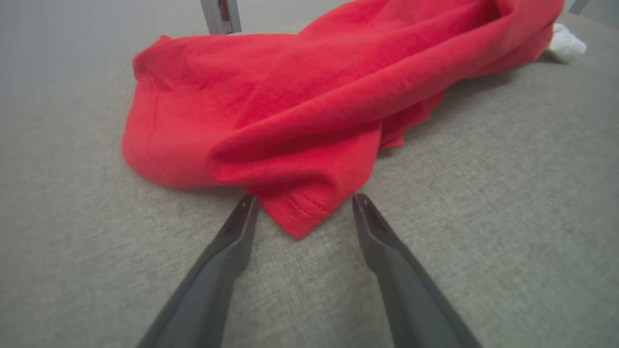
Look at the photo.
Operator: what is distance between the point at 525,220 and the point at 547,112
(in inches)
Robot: approximately 4.2in
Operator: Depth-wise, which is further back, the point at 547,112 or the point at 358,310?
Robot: the point at 547,112
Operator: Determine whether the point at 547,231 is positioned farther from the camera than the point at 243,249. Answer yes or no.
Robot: yes
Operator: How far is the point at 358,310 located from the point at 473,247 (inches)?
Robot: approximately 2.3in
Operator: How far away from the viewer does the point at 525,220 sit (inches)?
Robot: approximately 4.4in
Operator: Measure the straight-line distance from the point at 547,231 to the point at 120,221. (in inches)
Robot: approximately 7.9in
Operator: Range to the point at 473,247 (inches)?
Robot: approximately 4.1in
